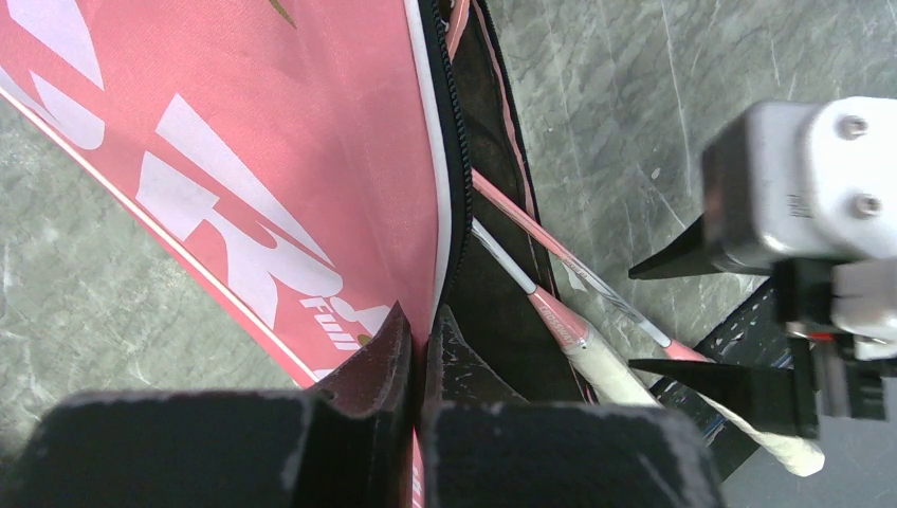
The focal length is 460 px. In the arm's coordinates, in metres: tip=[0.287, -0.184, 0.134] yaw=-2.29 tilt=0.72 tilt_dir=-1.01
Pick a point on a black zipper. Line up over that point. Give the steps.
Black zipper: at (434, 29)
Going straight down, the gripper lands at: (386, 245)
Error right in the picture ≈ -0.008 m (measured in the arm's xy plane; from this camera angle, the point appears right of the landing spot)
Error up in the picture ≈ 0.076 m
Picture right, in the arm's axes = (cos(yaw), sin(yaw)) = (cos(-2.29), sin(-2.29)) = (-0.659, -0.752)
Picture up, in the arm's axes = (-sin(yaw), cos(yaw)) = (0.752, -0.659)
Move = error right × picture right + error up × picture up = -0.008 × (-0.659, -0.752) + 0.076 × (0.752, -0.659) = (0.062, -0.044) m
Target = tip + move = (0.287, -0.184) + (0.062, -0.044) = (0.349, -0.228) m
Distance to move = √(0.062² + (-0.044)²) = 0.076 m
Lined up already (within 0.02 m)? 0.076 ≥ 0.02, so no
